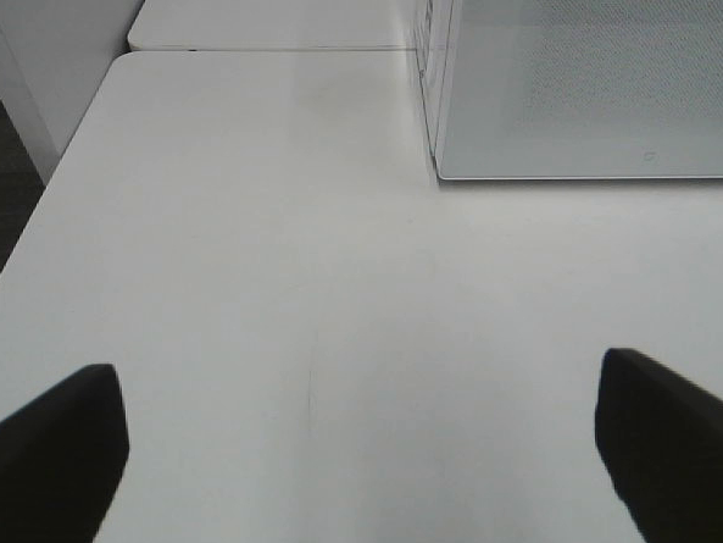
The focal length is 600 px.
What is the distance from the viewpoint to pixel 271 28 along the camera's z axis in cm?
70.2

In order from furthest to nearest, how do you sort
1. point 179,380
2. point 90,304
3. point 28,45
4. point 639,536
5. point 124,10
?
point 124,10, point 28,45, point 90,304, point 179,380, point 639,536

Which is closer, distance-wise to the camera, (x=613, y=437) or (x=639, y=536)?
(x=613, y=437)

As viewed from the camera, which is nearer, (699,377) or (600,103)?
(699,377)

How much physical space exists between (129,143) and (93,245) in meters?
0.131

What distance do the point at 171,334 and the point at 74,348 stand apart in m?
0.065

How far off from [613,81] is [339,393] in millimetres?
301

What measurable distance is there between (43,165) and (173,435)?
326 millimetres

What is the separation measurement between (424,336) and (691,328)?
18.7 centimetres

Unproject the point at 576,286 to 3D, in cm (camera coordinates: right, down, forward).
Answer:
(16.1, 1.1, 45.6)

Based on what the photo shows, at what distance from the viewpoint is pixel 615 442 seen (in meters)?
0.117

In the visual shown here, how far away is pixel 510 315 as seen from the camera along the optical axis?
0.440 m

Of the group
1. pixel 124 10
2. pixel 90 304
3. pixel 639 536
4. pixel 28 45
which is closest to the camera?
pixel 639 536

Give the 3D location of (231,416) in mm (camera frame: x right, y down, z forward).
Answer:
(-83, 92, 390)

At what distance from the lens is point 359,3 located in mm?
743

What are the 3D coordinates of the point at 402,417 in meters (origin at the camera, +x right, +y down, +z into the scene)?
(0.026, 0.093, 0.389)

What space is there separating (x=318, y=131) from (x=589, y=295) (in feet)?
0.953

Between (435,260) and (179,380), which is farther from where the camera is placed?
(435,260)

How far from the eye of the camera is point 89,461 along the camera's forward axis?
0.352 feet

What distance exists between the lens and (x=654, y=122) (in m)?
0.473

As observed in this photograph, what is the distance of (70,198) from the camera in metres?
0.519

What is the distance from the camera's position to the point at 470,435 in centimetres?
38.2

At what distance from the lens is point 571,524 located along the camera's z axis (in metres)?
0.348
